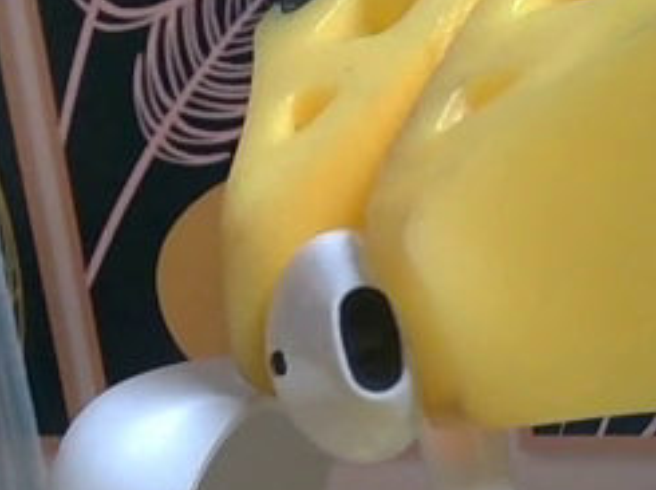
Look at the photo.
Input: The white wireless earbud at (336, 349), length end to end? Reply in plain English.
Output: Approximately 15 mm.
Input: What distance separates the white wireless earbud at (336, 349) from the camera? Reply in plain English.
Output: It's roughly 66 mm from the lens.
